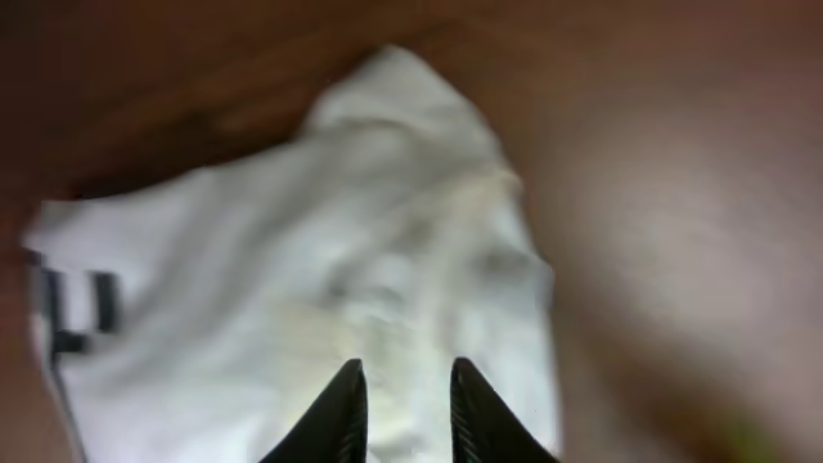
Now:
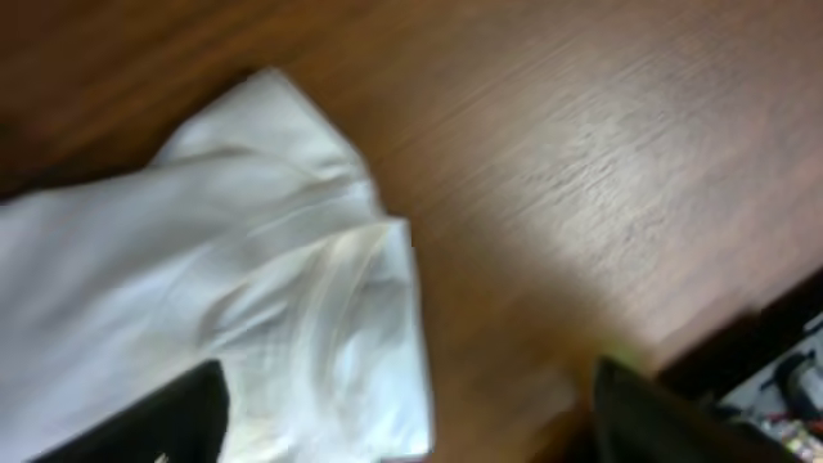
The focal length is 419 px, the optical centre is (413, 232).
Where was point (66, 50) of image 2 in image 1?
[342, 31]
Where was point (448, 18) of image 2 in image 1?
[658, 55]
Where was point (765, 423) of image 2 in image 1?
out of view
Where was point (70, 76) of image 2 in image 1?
[338, 52]
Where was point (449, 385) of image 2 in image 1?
[581, 420]
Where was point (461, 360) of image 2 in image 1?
[599, 395]
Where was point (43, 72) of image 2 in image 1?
[320, 46]
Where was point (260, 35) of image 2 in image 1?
[495, 43]
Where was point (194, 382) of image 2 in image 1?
on the gripper
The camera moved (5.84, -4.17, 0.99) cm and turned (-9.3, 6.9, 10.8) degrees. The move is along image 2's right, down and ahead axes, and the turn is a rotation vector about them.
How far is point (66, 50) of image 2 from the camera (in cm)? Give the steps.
Match in image 1: (342, 31)
Lens distortion: small
With the camera's turn undone = (342, 31) rotated by (9.3, -6.9, -10.8) degrees = (230, -45)
Parallax in x = 230 − 66 = 164 px
Pixels from centre = 230 − 413 = -183 px
Depth = (focal length × move right − pixels from centre × move ahead) / parallax = (419 × 5.84 − (-183) × 0.99) / 164 = (2446.96 − (-181.17)) / 164 = 2628.13 / 164 = 16.0 cm
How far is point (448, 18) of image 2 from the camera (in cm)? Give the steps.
Match in image 1: (658, 55)
Lens distortion: small
With the camera's turn undone = (658, 55) rotated by (9.3, -6.9, -10.8) degrees = (570, -59)
Parallax in x = 570 − 448 = 122 px
Pixels from centre = 570 − 413 = 157 px
Depth = (focal length × move right − pixels from centre × move ahead) / parallax = (419 × 5.84 − 157 × 0.99) / 122 = (2446.96 − 155.43) / 122 = 2291.53 / 122 = 18.8 cm
